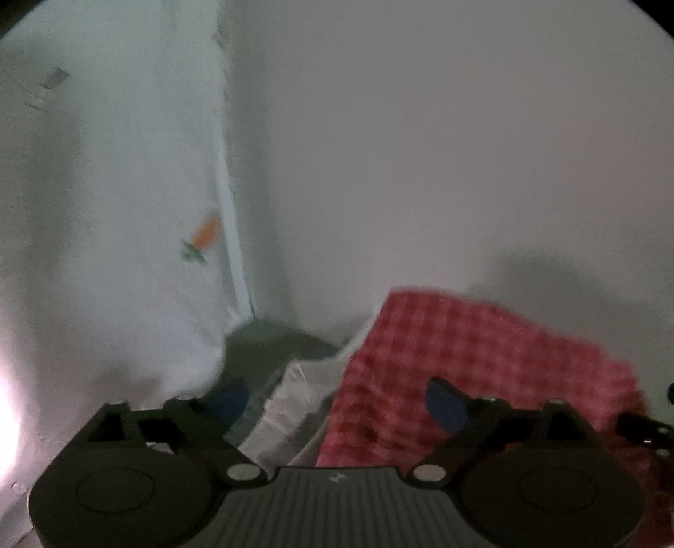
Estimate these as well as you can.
- Need to know the nearer one: the spot at pixel (x=184, y=315) or the spot at pixel (x=526, y=375).
- the spot at pixel (x=526, y=375)
- What's the camera's distance to the spot at pixel (x=353, y=412)?
- 7.3 in
- Work out how far the spot at pixel (x=204, y=386) is from the camera's viewpoint.
- 16.7 in
- Can you tell how far the spot at pixel (x=231, y=285) is from the camera?
- 18.1 in
- How far back from the lens is the spot at pixel (x=242, y=110)?
- 13.7 in
- Estimate the camera's range to the spot at pixel (x=358, y=146).
- 11.9 in
